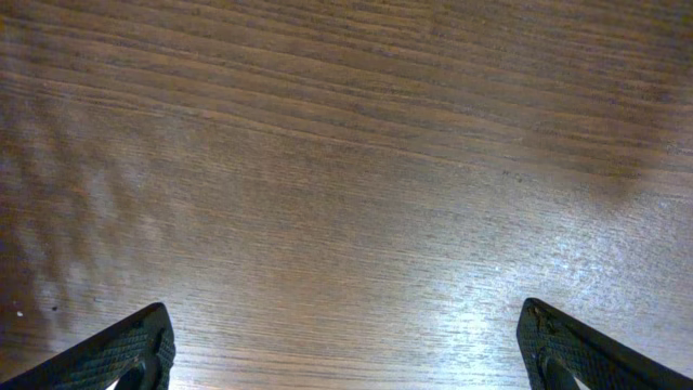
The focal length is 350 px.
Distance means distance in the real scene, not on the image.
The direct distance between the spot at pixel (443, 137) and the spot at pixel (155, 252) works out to 16.1 cm.
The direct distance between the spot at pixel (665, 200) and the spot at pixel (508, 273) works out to 8.3 cm.
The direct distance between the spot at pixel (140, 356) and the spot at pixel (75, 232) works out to 14.3 cm.
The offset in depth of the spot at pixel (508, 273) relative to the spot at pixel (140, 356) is 11.1 cm.
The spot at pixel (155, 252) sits 18.9 cm from the camera.
